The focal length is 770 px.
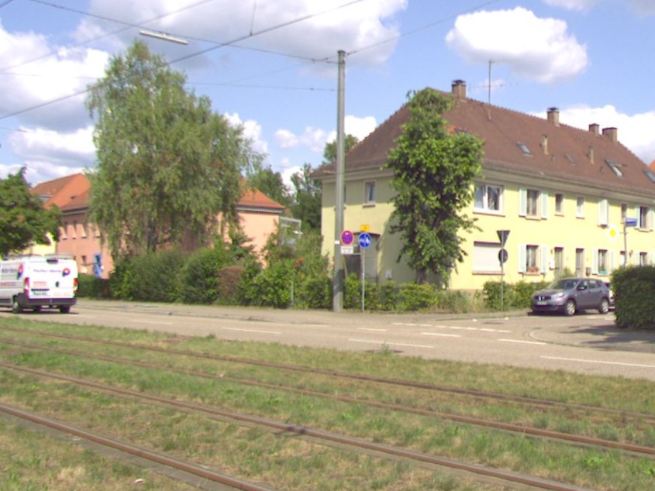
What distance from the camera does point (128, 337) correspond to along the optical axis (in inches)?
722

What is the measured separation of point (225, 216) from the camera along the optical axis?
167 feet

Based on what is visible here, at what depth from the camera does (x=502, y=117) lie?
41672 mm

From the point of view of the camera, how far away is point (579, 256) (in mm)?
41198

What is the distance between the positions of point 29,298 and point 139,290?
48.4 ft

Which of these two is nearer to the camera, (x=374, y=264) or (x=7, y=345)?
(x=7, y=345)

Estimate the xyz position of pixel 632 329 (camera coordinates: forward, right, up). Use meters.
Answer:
(19.30, 7.97, -2.16)

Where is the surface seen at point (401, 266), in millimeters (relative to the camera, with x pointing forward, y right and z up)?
(35995, 3488, -920)

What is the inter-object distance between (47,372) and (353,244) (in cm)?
1983

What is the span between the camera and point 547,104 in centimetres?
4652

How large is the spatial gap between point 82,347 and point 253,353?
10.8 feet

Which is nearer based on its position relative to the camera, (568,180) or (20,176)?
(568,180)

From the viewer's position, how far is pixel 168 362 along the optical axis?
12.8 metres

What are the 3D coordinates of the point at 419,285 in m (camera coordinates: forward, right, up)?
(30.43, 3.68, -1.55)

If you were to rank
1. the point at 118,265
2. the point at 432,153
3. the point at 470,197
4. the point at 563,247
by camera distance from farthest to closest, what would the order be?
the point at 118,265 → the point at 563,247 → the point at 470,197 → the point at 432,153

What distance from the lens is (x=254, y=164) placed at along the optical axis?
2018 inches

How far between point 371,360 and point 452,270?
22.7 m

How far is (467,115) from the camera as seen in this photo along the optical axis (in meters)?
39.3

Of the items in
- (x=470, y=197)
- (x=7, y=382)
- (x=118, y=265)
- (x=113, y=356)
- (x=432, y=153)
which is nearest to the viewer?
(x=7, y=382)

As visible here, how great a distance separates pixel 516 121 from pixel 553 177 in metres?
4.79

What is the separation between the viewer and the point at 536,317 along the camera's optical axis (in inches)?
1035

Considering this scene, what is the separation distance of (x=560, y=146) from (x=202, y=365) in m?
34.7

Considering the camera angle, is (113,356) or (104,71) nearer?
(113,356)
